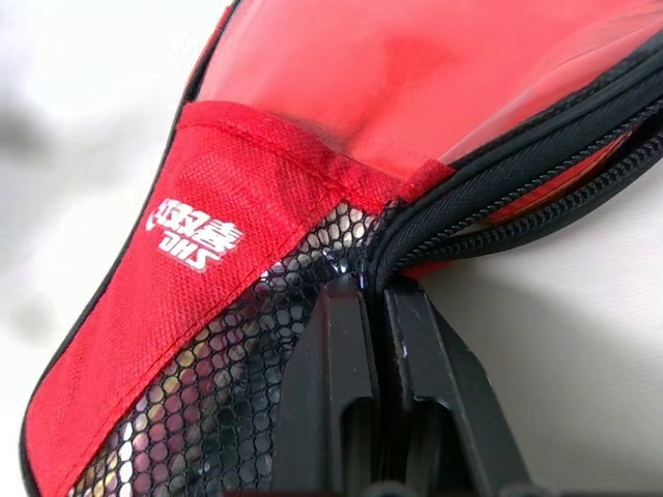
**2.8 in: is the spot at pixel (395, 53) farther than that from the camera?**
Yes

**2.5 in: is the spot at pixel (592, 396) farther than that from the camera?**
Yes

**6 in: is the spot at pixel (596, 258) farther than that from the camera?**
No

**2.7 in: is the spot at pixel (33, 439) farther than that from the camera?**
Yes

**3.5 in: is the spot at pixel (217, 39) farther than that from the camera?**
Yes

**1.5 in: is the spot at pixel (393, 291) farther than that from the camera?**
Yes

